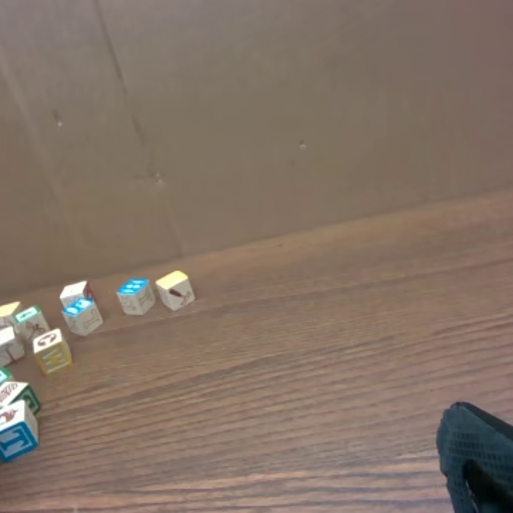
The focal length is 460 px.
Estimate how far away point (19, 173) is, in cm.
63.3
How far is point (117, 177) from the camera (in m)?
0.620
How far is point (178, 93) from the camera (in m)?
0.564
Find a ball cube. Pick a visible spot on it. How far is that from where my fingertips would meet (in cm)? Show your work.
Where the fingertips would meet: at (217, 424), depth ≈ 9.5 cm
Ball cube: at (134, 292), depth ≈ 52.7 cm
Ahead = object depth - fingertip depth = 52.7 - 9.5 = 43.2 cm
Right of the fingertips ≈ -9.5 cm
Down from the fingertips ≈ 0.9 cm
Straight-line distance = sqrt(ahead^2 + right^2 + down^2) = sqrt(43.2^2 + (-9.5)^2 + 0.9^2) = 44.2 cm
